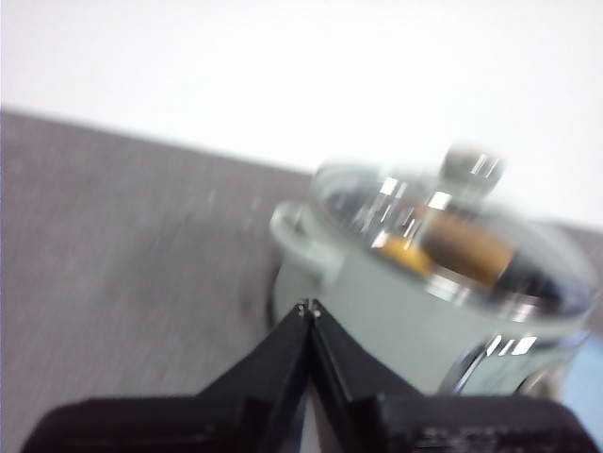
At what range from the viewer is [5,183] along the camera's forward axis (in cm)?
49.1

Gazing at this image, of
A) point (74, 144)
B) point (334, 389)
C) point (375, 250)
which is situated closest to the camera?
point (334, 389)

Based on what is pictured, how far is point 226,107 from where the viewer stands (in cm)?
77.9

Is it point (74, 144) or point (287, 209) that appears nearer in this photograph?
point (287, 209)

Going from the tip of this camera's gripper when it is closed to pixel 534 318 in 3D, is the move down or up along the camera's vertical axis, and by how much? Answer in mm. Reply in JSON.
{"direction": "down", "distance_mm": 28}

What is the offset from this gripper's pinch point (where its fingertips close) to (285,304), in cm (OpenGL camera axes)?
(-1.8, -3.7, -22.1)

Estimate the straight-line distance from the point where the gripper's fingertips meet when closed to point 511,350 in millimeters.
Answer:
181

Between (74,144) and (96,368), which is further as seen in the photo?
(74,144)

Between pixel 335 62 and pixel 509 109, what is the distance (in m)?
0.385

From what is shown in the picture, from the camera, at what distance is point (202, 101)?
0.766 m

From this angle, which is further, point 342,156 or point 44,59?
point 342,156

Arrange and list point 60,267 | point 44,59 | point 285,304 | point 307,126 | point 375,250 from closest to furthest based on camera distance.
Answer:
1. point 375,250
2. point 285,304
3. point 60,267
4. point 44,59
5. point 307,126

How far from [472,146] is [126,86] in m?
0.688

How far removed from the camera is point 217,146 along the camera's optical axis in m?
0.810

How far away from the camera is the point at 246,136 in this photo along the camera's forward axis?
0.813 metres

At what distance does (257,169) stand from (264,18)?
25.1 cm

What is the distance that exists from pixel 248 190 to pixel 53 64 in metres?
0.378

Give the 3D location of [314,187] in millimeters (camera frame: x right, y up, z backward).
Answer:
(5, 32, -341)

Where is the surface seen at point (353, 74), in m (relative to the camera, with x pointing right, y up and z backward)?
(0.084, 0.283, -0.793)

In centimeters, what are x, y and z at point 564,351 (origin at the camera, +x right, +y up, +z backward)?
(16.0, -7.8, -26.8)

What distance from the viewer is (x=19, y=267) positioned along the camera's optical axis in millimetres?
370

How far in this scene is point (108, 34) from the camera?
68.8 centimetres

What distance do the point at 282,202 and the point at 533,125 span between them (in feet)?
1.989

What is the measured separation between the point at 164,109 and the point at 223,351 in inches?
21.58

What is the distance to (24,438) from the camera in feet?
0.799

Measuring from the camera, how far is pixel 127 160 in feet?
2.111

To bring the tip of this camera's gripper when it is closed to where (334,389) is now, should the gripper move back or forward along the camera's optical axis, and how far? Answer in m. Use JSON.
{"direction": "back", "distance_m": 0.050}
